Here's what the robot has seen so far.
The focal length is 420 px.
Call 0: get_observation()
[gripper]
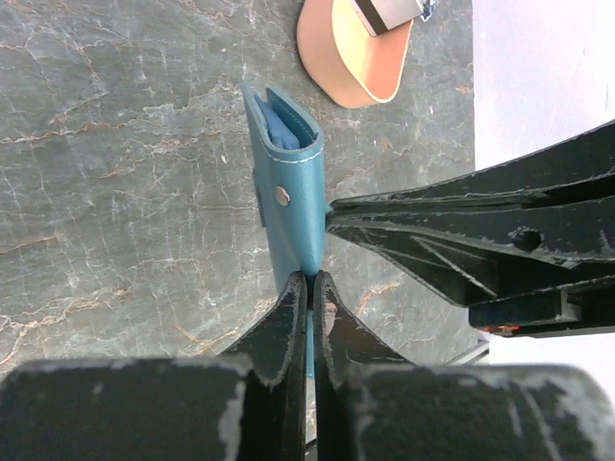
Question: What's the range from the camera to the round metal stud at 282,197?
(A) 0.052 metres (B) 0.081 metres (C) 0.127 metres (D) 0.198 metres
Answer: (C) 0.127 metres

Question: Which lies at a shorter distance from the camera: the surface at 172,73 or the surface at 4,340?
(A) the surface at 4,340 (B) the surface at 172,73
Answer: (A) the surface at 4,340

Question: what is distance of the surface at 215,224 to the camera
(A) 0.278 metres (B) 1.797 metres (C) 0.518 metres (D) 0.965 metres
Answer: (A) 0.278 metres

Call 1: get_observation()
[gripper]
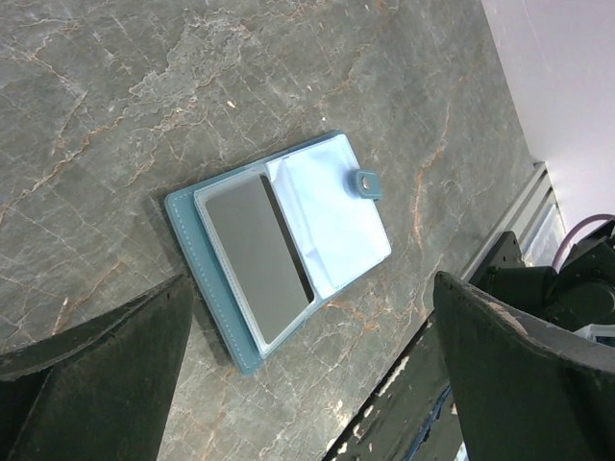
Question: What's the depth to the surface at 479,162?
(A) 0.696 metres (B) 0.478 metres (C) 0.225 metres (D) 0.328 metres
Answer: (B) 0.478 metres

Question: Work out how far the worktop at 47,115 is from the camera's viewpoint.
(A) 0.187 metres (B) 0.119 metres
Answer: (A) 0.187 metres

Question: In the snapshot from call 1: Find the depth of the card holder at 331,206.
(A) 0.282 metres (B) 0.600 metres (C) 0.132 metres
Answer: (A) 0.282 metres

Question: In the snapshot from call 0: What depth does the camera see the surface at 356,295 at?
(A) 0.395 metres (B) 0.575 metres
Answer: (A) 0.395 metres

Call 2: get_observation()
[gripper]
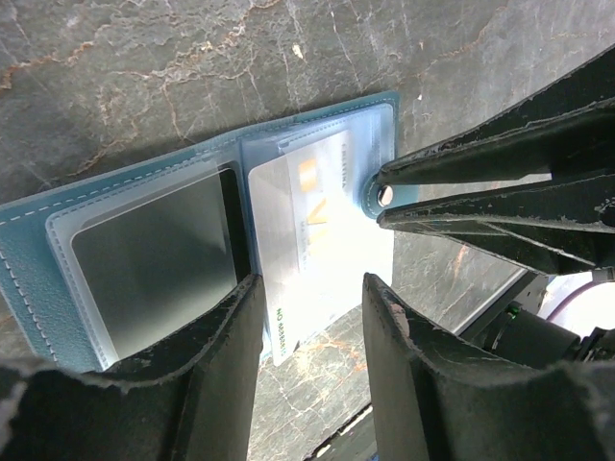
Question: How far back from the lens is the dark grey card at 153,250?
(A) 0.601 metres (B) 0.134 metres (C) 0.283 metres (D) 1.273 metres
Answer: (B) 0.134 metres

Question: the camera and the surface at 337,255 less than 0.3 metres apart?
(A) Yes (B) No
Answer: (A) Yes

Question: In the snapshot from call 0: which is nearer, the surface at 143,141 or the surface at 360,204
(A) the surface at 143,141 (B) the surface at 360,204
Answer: (B) the surface at 360,204

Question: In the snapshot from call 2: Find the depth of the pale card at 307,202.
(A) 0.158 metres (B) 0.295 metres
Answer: (A) 0.158 metres

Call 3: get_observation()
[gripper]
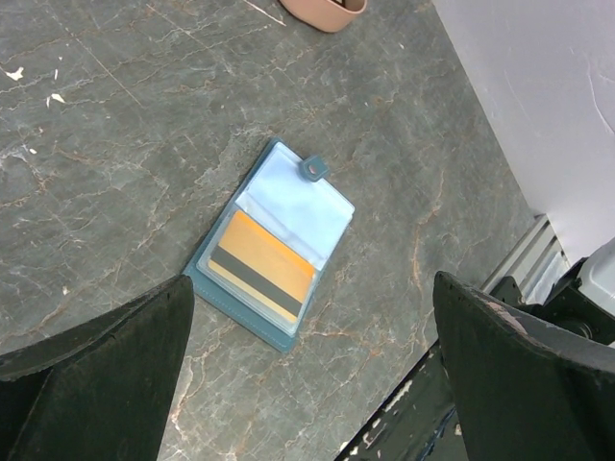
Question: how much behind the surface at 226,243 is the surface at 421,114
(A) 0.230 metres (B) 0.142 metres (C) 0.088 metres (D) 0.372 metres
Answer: (A) 0.230 metres

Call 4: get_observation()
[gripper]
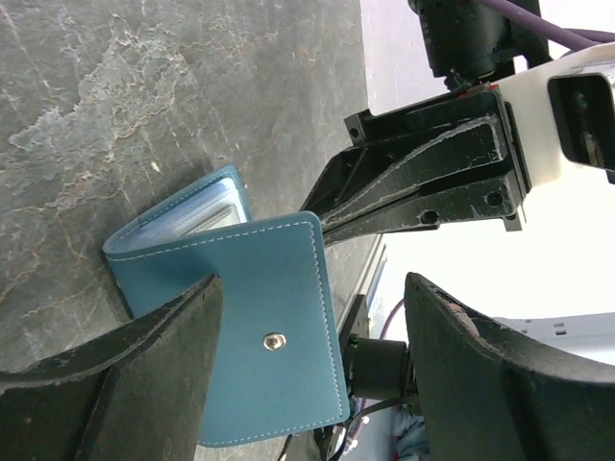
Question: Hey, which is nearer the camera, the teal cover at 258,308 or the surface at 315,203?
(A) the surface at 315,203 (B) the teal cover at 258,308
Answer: (B) the teal cover at 258,308

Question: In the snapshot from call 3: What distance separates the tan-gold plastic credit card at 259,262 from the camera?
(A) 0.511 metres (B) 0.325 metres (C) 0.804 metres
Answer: (B) 0.325 metres

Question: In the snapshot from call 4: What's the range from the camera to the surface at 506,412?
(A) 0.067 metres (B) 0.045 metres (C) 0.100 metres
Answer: (A) 0.067 metres

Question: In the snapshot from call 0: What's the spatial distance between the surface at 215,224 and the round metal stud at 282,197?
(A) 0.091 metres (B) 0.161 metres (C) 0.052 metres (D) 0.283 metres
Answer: (B) 0.161 metres

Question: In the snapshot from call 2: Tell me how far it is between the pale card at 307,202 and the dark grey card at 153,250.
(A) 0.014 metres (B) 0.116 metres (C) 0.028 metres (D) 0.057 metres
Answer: (D) 0.057 metres

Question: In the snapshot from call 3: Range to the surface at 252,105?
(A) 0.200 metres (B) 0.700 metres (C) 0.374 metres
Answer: (C) 0.374 metres

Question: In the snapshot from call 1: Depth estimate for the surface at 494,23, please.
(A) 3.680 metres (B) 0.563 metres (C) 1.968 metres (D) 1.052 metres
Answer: (B) 0.563 metres

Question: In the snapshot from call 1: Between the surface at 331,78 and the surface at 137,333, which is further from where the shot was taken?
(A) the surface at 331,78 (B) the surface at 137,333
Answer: (A) the surface at 331,78

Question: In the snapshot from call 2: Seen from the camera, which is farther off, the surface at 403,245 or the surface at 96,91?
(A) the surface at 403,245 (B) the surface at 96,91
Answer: (A) the surface at 403,245

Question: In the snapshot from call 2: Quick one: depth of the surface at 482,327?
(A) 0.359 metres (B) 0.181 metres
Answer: (A) 0.359 metres

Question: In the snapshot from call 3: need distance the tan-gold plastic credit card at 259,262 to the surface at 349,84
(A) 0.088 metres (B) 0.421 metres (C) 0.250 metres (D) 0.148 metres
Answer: (C) 0.250 metres

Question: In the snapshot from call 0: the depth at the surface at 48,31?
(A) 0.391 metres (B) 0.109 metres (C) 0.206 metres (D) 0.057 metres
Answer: (C) 0.206 metres

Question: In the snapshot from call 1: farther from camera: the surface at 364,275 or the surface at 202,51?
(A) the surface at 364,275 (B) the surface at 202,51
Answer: (A) the surface at 364,275

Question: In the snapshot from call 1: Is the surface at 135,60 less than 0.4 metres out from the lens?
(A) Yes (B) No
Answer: (A) Yes

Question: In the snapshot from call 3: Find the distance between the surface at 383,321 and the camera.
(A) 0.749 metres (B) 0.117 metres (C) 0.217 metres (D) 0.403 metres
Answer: (D) 0.403 metres

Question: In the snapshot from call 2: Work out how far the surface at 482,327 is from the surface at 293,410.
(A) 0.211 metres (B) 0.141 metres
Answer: (A) 0.211 metres

